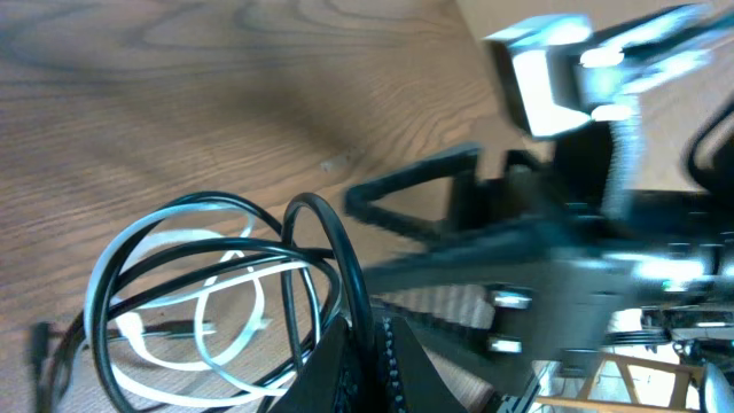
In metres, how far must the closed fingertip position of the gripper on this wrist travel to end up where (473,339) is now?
0.07

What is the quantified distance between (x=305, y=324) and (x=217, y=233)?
143 mm

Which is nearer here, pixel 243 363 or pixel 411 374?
pixel 411 374

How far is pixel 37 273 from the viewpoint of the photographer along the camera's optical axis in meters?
0.30

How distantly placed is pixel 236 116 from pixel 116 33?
143 millimetres

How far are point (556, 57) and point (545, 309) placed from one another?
8.5 centimetres

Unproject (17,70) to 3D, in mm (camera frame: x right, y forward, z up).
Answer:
(-315, 331, 122)

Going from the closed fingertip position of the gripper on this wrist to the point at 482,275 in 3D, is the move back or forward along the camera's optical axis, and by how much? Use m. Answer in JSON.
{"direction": "forward", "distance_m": 0.027}

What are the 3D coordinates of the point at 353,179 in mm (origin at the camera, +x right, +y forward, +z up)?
(-23, 531, 39)

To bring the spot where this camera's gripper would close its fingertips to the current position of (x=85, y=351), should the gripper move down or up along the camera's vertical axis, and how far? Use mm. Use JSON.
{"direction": "down", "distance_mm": 87}

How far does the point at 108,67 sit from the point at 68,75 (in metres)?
0.04

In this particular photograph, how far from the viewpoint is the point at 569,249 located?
116mm

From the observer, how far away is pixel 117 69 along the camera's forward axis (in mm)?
381

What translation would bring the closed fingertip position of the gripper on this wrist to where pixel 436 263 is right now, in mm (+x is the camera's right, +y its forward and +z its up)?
(24, 33, 14)

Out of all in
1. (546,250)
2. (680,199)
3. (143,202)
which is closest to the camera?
(546,250)

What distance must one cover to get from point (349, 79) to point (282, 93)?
125mm

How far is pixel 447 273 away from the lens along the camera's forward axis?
0.417 feet

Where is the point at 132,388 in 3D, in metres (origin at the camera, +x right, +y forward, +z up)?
(-0.205, 0.318, -0.156)

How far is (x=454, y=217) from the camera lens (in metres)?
0.21

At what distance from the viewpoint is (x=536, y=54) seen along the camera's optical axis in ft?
0.42

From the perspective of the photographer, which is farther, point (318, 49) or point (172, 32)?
point (318, 49)

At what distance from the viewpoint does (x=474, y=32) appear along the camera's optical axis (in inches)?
33.31

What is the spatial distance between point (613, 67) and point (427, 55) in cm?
64.7

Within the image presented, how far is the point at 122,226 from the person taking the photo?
0.35 meters

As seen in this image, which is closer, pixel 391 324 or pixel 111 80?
pixel 391 324

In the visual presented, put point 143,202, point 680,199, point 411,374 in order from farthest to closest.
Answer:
point 143,202
point 680,199
point 411,374

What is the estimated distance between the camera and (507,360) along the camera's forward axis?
0.14m
